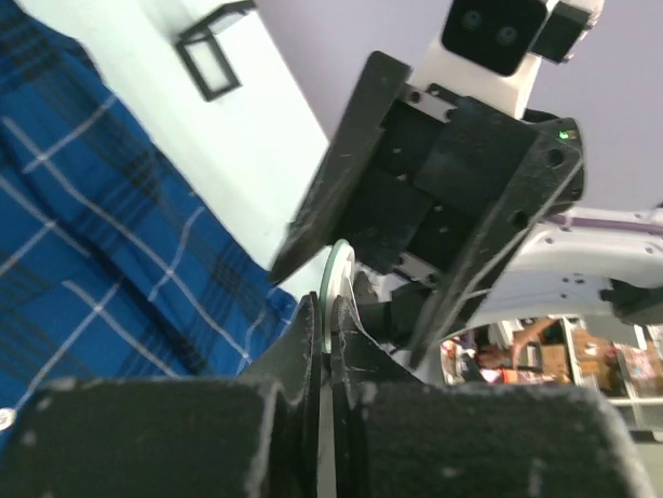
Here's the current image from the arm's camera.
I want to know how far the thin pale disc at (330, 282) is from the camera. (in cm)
14.4 centimetres, roughly.
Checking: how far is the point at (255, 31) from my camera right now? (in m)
About 0.605 metres from the camera.
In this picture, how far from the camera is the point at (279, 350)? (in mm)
I'd estimate 94 millimetres.
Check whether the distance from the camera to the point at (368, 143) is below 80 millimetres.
No.
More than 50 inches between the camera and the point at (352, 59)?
No.
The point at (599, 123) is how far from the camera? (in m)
Somewhere near 0.656 metres.
